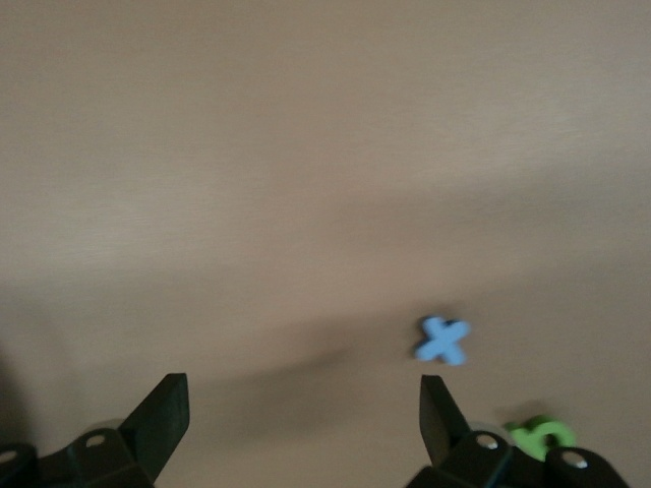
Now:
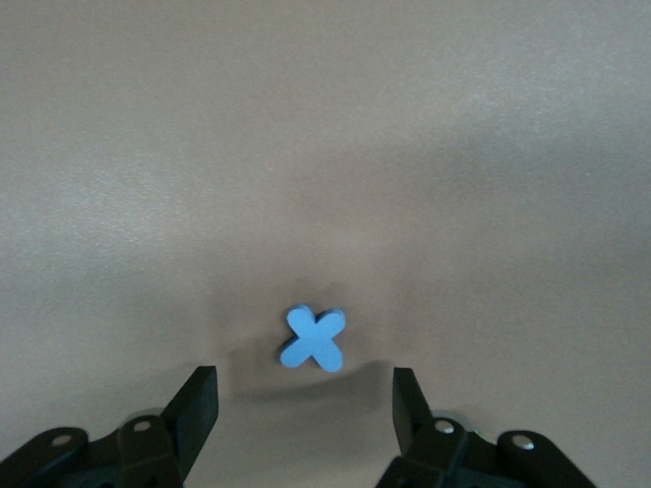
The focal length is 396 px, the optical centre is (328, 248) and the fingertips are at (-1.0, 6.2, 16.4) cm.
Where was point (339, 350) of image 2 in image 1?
[460, 349]
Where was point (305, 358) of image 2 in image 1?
[435, 354]
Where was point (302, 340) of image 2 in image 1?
[435, 341]
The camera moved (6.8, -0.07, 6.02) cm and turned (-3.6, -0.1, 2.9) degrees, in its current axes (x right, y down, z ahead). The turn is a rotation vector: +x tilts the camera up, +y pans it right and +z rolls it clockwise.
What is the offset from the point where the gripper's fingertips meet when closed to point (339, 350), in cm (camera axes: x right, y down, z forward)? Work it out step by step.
Same point in image 1: (460, 349)
Lens distortion: small
Corrected for the turn = (460, 349) rotated by (3.6, 0.1, -2.9) degrees = (463, 316)
Shift in x = 463 − 339 = 124 px
Pixels from centre = 463 − 328 = 135 px
Depth = (focal length × move right − pixels from centre × move ahead) / shift = (396 × 6.8 − 135 × 6.02) / 124 = (2692.8 − 812.7) / 124 = 1880.1 / 124 = 15.2 cm
Right of the camera = (x − centre x) × depth / focal length = (339 − 328) × 15.2 / 396 = 0.4 cm
Down from the camera = (y − centre y) × depth / focal length = (350 − 248) × 15.2 / 396 = 3.9 cm
From the fingertips = (right, down, depth) − fingertips = (0.4, 3.9, 15.2) − (-1.0, 6.2, 16.4) = (1.4, -2.3, -1.2) cm
Would closing now pinch that exact spot? no
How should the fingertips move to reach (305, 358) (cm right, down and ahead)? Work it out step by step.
Same point in image 1: (435, 354)
Lens distortion: small
Corrected for the turn = (435, 354) rotated by (3.6, 0.1, -2.9) degrees = (439, 322)
Shift in x = 439 − 305 = 134 px
Pixels from centre = 439 − 328 = 111 px
Depth = (focal length × move right − pixels from centre × move ahead) / shift = (396 × 6.8 − 111 × 6.02) / 134 = (2692.8 − 668.22) / 134 = 2024.58 / 134 = 15.1 cm
Right of the camera = (x − centre x) × depth / focal length = (305 − 328) × 15.1 / 396 = -0.9 cm
Down from the camera = (y − centre y) × depth / focal length = (358 − 248) × 15.1 / 396 = 4.2 cm
From the fingertips = (right, down, depth) − fingertips = (-0.9, 4.2, 15.1) − (-1.0, 6.2, 16.4) = (0.1, -2.0, -1.3) cm
Would closing now pinch that exact spot? no
